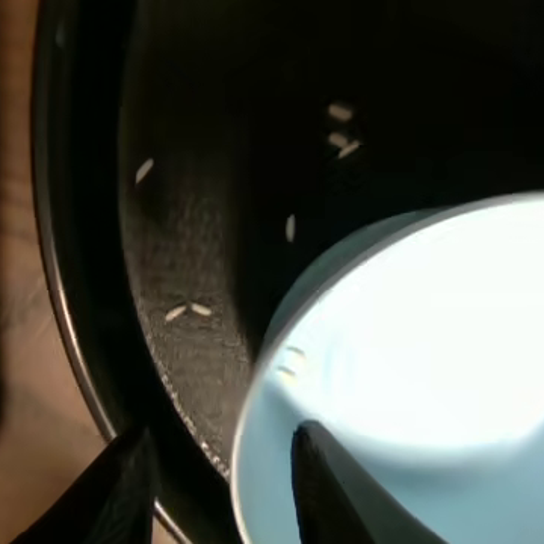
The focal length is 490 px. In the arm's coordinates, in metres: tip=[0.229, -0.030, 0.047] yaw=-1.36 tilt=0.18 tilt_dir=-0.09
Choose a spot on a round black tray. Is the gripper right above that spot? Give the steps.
Round black tray: pixel (191, 197)
Spot straight below the gripper: (212, 335)
Gap right in the image ≈ -0.007 m
Gap up in the image ≈ 0.041 m
Image right, in the arm's axes = (cos(yaw), sin(yaw)) = (cos(-1.36), sin(-1.36)) = (0.209, -0.978)
Image up, in the arm's axes = (-sin(yaw), cos(yaw)) = (0.978, 0.209)
Move = gap right × image right + gap up × image up = -0.007 × (0.209, -0.978) + 0.041 × (0.978, 0.209) = (0.039, 0.015) m
Target = tip + move = (0.229, -0.030) + (0.039, 0.015) = (0.268, -0.015) m
Length of the move = √(0.039² + 0.015²) = 0.042 m
Lined up (within 0.02 m)? 0.042 ≥ 0.02, so no
